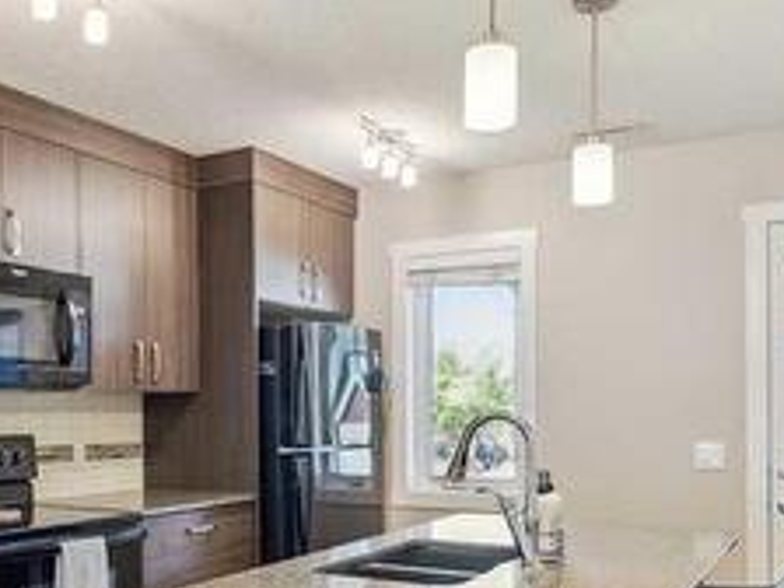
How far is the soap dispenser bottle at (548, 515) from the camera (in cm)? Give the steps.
Edge pixels: (546, 468), (552, 561)
True size ≈ 24.5 cm
Size in pixels = √((552 - 546)² + (561 - 468)²) = 93 px
Focal length ≈ 1000 px
Depth = focal length × true size / size in pixels = 1000 × 24.5 / 93 = 263.4 cm
